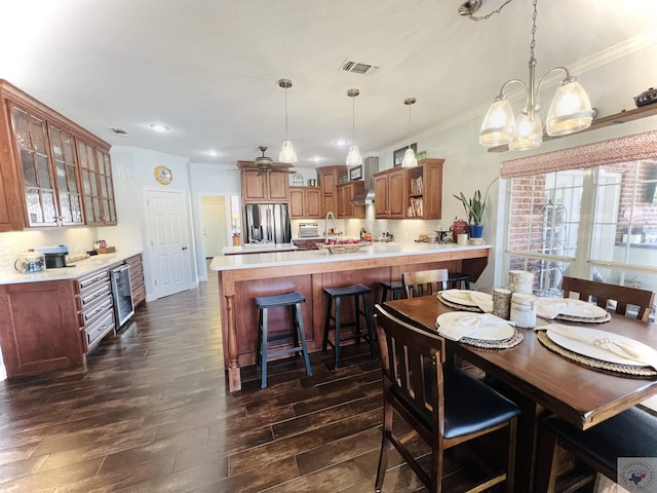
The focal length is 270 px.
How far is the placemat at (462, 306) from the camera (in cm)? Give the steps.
Edge pixels: (435, 295), (482, 313)
Actual span: about 31.5 cm
Apparent span = sqrt((482 - 435)^2 + (313 - 295)^2) = 50 px
Depth = focal length * actual span / apparent span = 270 * 31.5 / 50 = 170.1 cm
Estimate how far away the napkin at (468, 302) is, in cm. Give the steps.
Edge pixels: (437, 296), (493, 303)
Actual span: about 37.6 cm
Apparent span = sqrt((493 - 437)^2 + (303 - 296)^2) = 56 px
Depth = focal length * actual span / apparent span = 270 * 37.6 / 56 = 181.3 cm
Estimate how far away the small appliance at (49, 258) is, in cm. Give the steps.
Edge pixels: (35, 251), (68, 251)
Actual span: about 36.0 cm
Apparent span = 68 - 35 = 33 px
Depth = focal length * actual span / apparent span = 270 * 36.0 / 33 = 294.5 cm
